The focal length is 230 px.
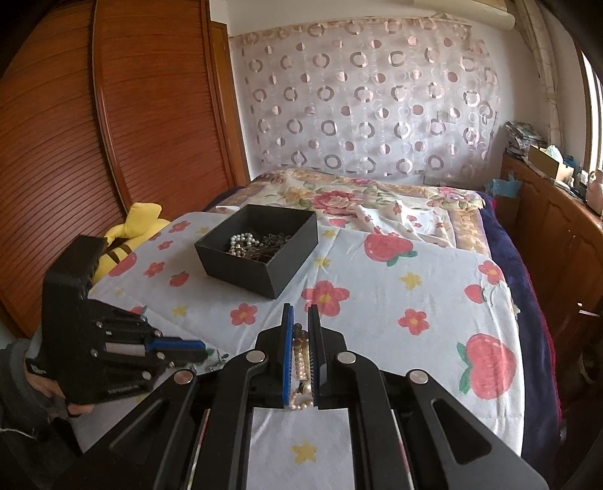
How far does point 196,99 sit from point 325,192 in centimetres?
87.7

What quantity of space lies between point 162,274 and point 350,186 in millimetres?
1122

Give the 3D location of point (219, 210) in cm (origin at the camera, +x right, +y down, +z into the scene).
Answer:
(-34.1, -18.4, 92.6)

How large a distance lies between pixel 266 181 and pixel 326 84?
1094 millimetres

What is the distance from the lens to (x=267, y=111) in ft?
6.154

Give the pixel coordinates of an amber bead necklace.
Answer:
(300, 363)

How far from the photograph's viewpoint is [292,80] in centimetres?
161.9

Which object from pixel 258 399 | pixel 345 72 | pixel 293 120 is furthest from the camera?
pixel 293 120

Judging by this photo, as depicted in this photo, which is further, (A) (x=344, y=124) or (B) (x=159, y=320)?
(A) (x=344, y=124)

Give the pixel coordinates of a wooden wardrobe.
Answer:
[75, 151]

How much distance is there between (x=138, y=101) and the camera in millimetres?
640

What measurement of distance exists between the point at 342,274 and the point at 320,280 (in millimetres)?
30

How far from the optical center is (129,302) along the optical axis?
28.9cm

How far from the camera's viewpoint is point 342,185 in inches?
49.80

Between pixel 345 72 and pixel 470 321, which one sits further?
pixel 345 72

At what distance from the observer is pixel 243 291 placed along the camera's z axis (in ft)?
0.958

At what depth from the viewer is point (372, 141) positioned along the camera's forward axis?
1.734m

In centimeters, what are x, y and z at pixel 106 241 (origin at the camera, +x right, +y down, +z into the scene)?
(-61.6, -4.1, 54.3)

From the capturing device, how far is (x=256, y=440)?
0.143 meters

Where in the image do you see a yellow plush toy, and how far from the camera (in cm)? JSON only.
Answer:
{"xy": [132, 230], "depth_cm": 62.6}

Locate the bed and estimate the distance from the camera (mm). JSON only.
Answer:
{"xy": [259, 248], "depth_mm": 339}
